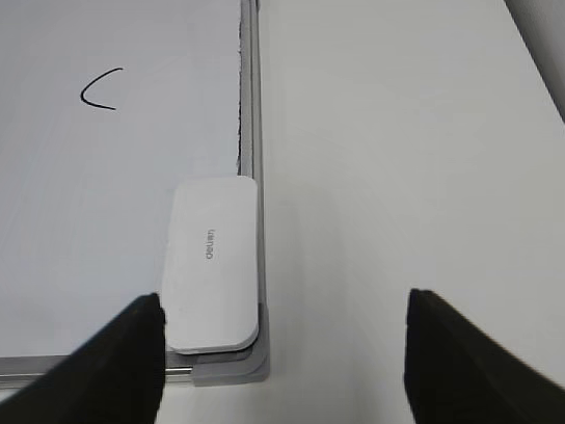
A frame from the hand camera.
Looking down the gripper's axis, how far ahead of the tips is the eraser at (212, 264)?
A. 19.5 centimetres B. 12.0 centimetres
A
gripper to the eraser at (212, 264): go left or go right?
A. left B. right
A
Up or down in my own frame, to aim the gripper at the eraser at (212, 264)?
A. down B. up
A
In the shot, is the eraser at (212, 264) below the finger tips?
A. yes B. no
B
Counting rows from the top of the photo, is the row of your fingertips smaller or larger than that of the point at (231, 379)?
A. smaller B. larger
A
